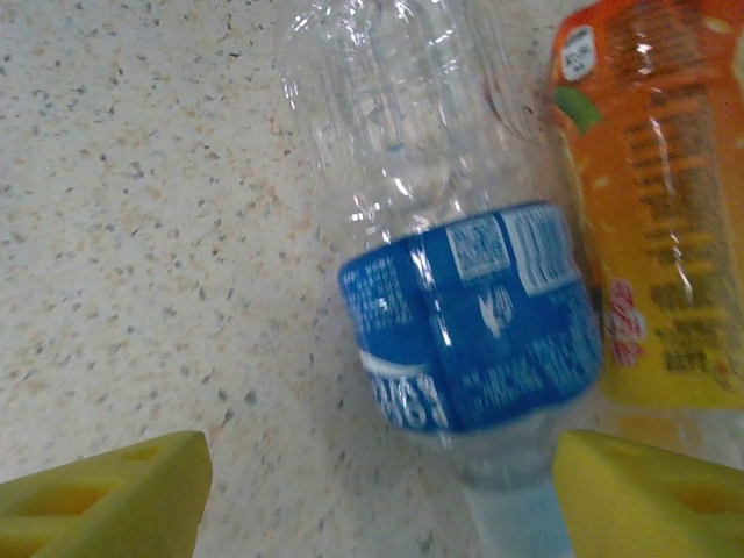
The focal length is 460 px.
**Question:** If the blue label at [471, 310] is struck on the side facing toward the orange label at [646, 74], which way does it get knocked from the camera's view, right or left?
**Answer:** left

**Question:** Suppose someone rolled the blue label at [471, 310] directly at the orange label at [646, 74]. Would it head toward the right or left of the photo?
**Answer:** right

